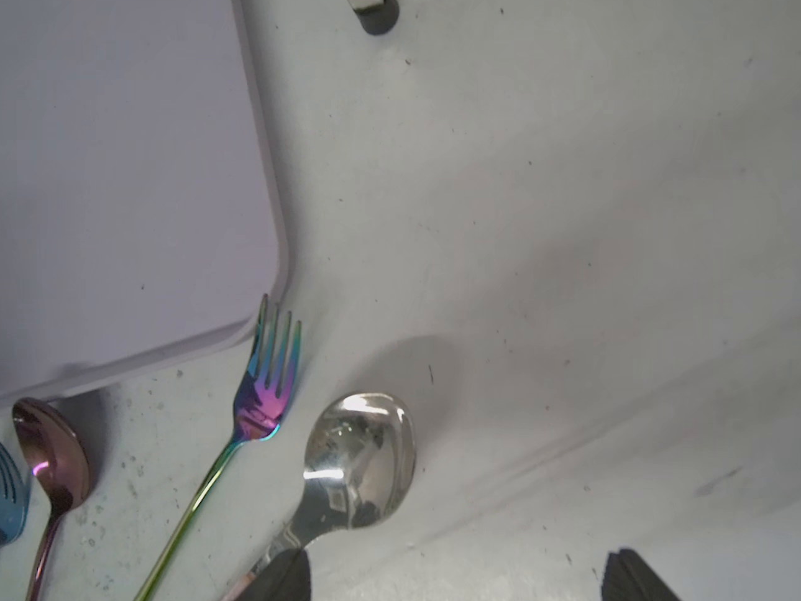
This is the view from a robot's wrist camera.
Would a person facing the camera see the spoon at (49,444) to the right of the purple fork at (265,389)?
Yes.

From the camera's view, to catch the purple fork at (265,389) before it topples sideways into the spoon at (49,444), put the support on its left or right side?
Left.

